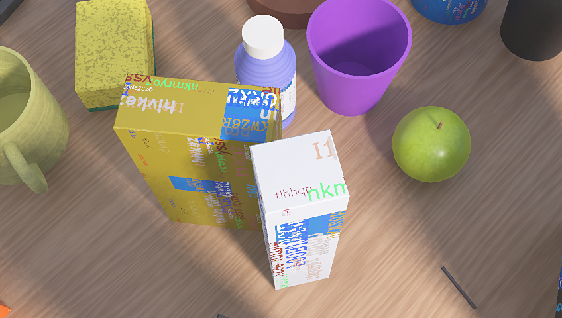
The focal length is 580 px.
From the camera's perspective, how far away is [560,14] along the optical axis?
46.7cm

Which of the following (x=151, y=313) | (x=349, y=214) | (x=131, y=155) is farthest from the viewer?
(x=349, y=214)

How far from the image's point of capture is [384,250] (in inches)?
18.51

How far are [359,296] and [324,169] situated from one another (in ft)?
0.634

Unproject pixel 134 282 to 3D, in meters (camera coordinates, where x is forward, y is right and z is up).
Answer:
(0.464, -0.117, -0.099)

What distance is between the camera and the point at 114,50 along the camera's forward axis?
1.669 feet

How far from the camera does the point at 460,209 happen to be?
483 mm

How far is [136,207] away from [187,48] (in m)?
0.163

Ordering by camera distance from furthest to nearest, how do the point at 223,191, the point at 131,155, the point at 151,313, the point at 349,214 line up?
1. the point at 349,214
2. the point at 151,313
3. the point at 223,191
4. the point at 131,155

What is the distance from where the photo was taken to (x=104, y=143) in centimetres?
51.4

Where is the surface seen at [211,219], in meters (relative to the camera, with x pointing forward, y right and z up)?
(0.464, -0.056, -0.048)

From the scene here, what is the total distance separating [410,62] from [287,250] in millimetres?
262

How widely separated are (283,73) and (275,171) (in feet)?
0.526

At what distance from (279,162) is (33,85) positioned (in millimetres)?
252

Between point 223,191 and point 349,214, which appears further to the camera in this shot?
point 349,214

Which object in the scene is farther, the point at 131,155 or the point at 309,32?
the point at 309,32

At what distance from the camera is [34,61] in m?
0.550

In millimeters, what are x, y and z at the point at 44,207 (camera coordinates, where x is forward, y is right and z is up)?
(491, -200, -41)

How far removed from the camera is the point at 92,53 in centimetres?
50.8

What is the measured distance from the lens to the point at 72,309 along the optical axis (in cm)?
45.6

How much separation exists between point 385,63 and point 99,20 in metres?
0.257

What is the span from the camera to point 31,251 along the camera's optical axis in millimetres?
476
